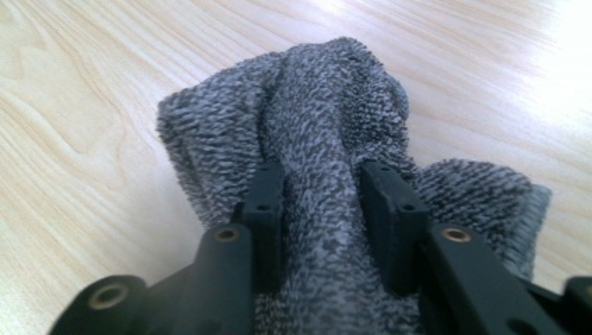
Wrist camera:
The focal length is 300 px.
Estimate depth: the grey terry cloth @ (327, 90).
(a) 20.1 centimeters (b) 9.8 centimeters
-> b
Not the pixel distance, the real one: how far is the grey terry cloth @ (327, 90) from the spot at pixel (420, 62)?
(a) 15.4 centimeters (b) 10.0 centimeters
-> b
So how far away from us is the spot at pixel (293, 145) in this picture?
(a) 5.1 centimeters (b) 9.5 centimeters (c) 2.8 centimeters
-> b
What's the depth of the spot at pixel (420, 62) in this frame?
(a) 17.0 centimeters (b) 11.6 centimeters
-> a
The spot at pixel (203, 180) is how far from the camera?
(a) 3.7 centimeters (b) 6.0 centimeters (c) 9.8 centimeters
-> c
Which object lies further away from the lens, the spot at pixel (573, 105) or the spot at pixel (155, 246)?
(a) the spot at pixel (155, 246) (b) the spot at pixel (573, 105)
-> b
